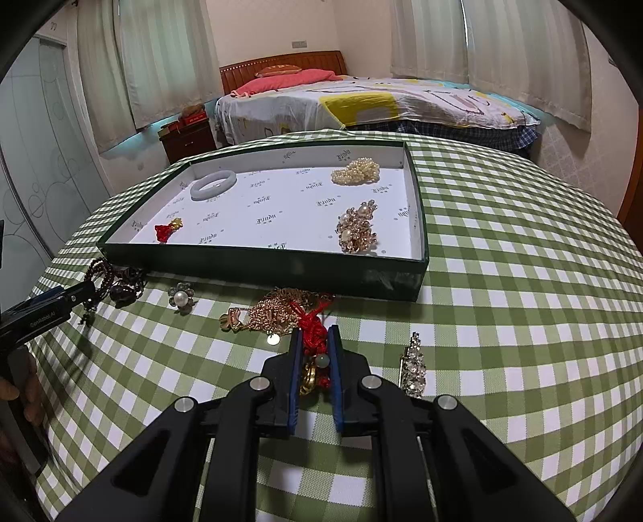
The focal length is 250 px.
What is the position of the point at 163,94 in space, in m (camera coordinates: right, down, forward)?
(-1.359, -1.646, 1.453)

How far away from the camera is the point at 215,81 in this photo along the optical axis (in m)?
1.607

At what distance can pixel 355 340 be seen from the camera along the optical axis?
0.129 meters

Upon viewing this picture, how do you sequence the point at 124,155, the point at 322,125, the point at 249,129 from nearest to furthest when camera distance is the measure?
the point at 322,125, the point at 249,129, the point at 124,155

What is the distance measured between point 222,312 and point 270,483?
0.110 metres

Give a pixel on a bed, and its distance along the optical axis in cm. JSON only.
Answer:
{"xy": [362, 105], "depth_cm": 48.3}

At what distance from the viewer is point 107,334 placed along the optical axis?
0.152m

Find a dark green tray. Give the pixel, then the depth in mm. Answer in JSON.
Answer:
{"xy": [281, 267], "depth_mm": 145}

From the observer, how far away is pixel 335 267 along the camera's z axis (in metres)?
0.133

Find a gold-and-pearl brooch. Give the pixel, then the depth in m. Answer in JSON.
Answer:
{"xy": [358, 229], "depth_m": 0.172}

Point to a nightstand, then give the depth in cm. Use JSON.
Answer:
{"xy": [187, 137], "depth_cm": 164.5}

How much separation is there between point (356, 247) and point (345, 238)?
0.011m

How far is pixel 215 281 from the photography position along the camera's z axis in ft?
0.577

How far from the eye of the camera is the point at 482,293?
134 millimetres

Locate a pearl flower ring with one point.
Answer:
(181, 297)

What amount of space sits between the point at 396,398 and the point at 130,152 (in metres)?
2.725

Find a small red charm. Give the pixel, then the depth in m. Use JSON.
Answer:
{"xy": [167, 231], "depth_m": 0.230}

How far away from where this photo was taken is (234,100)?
4.473 feet

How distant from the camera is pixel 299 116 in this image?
1.820ft

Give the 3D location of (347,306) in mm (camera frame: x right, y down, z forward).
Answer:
(20, 19, 145)

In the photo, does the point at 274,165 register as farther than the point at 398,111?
No

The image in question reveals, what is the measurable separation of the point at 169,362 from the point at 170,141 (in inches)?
86.00

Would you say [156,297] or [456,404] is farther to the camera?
[156,297]
